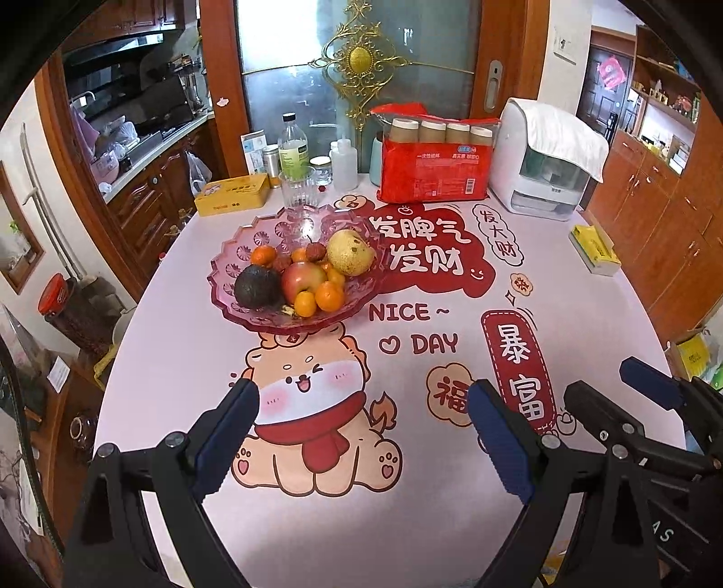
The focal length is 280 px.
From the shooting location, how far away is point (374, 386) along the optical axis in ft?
1.149

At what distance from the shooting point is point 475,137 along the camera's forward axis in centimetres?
51.2

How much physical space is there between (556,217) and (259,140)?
0.842 metres

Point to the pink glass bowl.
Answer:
(235, 263)

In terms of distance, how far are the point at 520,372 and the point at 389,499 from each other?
0.842 feet

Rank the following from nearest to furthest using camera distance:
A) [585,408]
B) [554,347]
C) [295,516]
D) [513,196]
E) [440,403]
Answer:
1. [585,408]
2. [295,516]
3. [440,403]
4. [554,347]
5. [513,196]

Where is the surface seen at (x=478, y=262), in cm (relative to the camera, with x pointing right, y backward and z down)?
(22.6, -49.5, -8.6)

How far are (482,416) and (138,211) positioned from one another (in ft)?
5.410

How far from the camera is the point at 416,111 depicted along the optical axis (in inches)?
18.80

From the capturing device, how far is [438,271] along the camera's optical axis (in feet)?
1.565

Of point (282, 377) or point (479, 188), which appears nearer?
point (282, 377)

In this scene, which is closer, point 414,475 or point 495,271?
point 414,475

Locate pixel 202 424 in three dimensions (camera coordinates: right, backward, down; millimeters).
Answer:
(-54, -78, 40)

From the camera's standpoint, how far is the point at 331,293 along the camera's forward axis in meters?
0.363

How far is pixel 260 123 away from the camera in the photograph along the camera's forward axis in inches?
23.88

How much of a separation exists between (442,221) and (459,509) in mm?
538

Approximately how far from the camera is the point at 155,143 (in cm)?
110.4

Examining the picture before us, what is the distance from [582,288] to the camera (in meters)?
0.461
